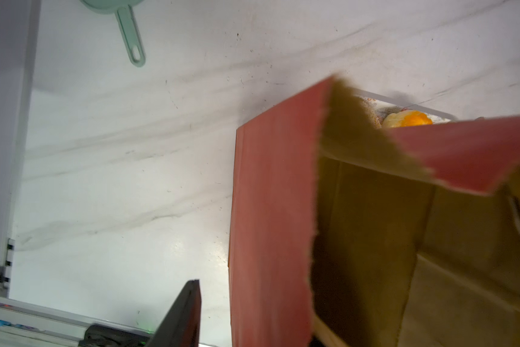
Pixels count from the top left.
### Does the green brush near (131, 41) lie left or right of the jaws?
left

### Forward gap along the tool axis between gripper tips and the green brush near (131, 41)? Give it in centimeters.
30.3 cm

